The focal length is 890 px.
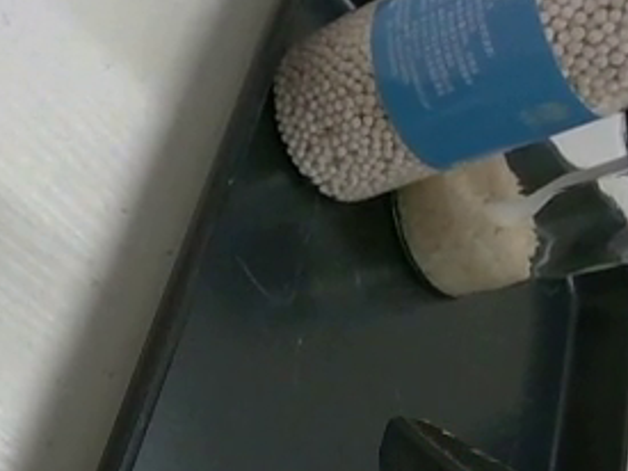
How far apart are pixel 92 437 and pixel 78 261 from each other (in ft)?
0.150

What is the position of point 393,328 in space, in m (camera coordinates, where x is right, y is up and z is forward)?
(0.027, -0.033, 0.326)

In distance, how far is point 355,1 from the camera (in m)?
0.348

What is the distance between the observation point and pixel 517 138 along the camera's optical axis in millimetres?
272

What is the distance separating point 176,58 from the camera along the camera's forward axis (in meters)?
0.273

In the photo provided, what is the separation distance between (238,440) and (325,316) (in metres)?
0.059

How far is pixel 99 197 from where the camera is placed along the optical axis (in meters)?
0.237

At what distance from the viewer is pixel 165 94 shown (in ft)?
0.870

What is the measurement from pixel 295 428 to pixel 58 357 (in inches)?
3.46

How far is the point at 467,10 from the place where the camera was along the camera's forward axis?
25.6cm

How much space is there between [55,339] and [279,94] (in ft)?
0.395

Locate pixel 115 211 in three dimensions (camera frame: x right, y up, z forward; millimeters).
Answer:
(-54, 7, 240)

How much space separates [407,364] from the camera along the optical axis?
12.88 inches

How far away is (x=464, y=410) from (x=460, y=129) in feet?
0.411

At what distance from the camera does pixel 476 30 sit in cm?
25.5

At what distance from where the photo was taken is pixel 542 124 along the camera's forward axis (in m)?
0.266

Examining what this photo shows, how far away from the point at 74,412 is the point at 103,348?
2.0 centimetres

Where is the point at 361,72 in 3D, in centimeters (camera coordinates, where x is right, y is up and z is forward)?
(1.3, 4.8, 27.8)
